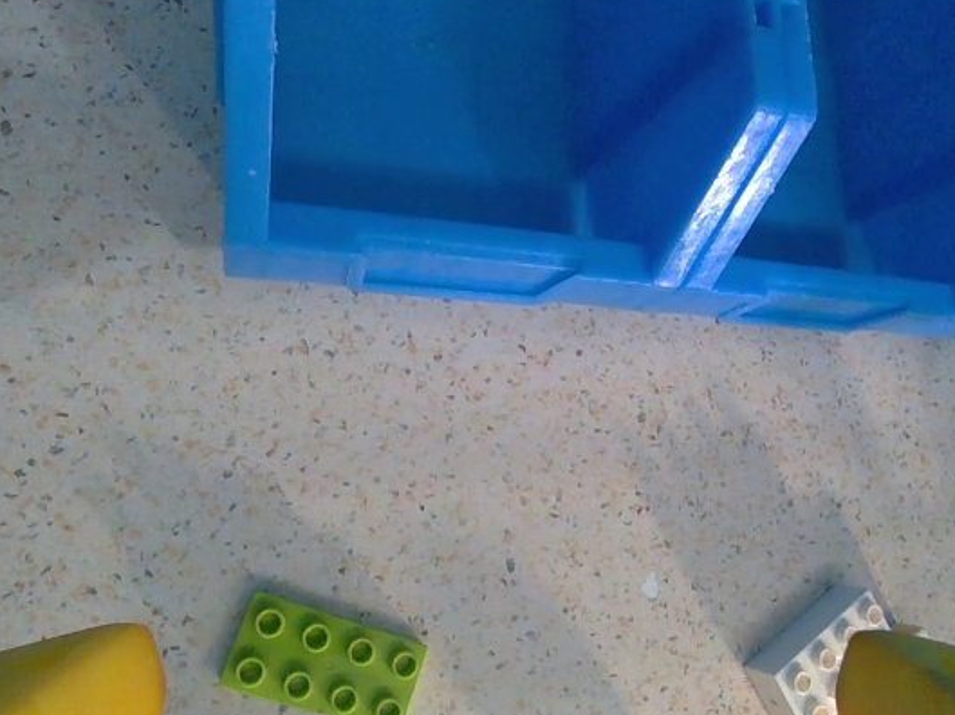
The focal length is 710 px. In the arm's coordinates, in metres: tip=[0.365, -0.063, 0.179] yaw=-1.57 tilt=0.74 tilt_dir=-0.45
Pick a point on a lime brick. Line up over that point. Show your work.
Lime brick: at (322, 659)
Spot straight below the gripper: (325, 584)
Offset right in the picture ≈ -0.001 m
Offset up in the picture ≈ -0.024 m
Picture right, in the arm's axes = (cos(yaw), sin(yaw)) = (cos(-1.57), sin(-1.57)) = (0.001, -1.000)
Picture up, in the arm's axes = (-sin(yaw), cos(yaw)) = (1.000, 0.001)
Move = offset right × picture right + offset up × picture up = -0.001 × (0.001, -1.000) + (-0.024) × (1.000, 0.001) = (-0.024, 0.001) m
Target = tip + move = (0.365, -0.063) + (-0.024, 0.001) = (0.341, -0.062) m
Distance to move = √((-0.024)² + 0.001²) = 0.024 m
Lined up before the move (within 0.02 m)? 0.024 ≥ 0.02, so no
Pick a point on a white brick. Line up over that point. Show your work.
White brick: at (820, 656)
Spot straight below the gripper: (325, 584)
Offset right in the picture ≈ 0.199 m
Offset up in the picture ≈ -0.031 m
Picture right, in the arm's axes = (cos(yaw), sin(yaw)) = (cos(-1.57), sin(-1.57)) = (0.001, -1.000)
Picture up, in the arm's axes = (-sin(yaw), cos(yaw)) = (1.000, 0.001)
Move = offset right × picture right + offset up × picture up = 0.199 × (0.001, -1.000) + (-0.031) × (1.000, 0.001) = (-0.031, -0.199) m
Target = tip + move = (0.365, -0.063) + (-0.031, -0.199) = (0.334, -0.262) m
Distance to move = √((-0.031)² + (-0.199)²) = 0.201 m
Lined up before the move (within 0.02 m)? 0.201 ≥ 0.02, so no
